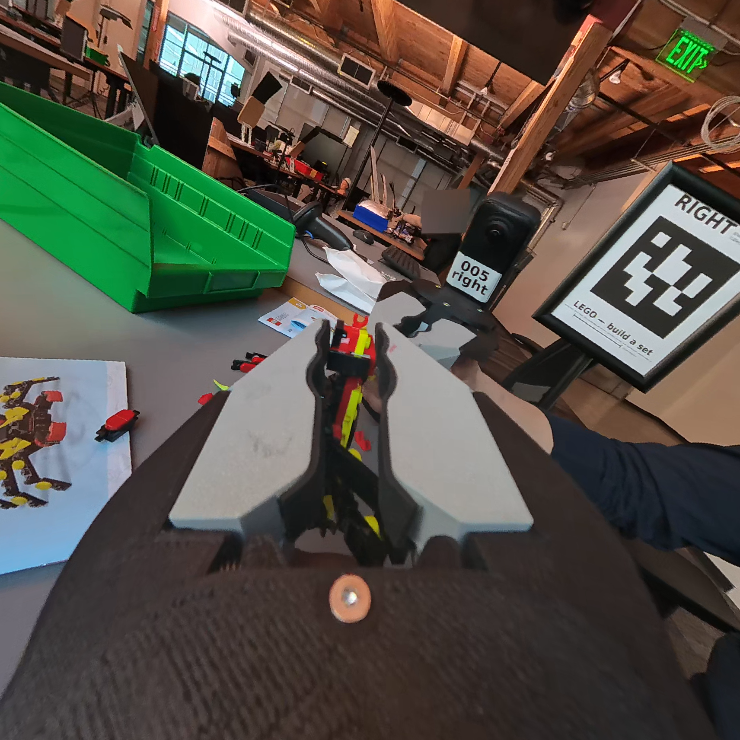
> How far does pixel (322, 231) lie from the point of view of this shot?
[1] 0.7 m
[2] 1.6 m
1
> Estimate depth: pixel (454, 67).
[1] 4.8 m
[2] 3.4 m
1
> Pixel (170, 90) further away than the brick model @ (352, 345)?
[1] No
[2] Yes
2
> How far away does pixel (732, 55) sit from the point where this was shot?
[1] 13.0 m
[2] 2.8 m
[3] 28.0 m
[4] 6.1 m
2
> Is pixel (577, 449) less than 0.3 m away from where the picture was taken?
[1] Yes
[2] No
2
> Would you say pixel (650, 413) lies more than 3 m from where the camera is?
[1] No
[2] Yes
2
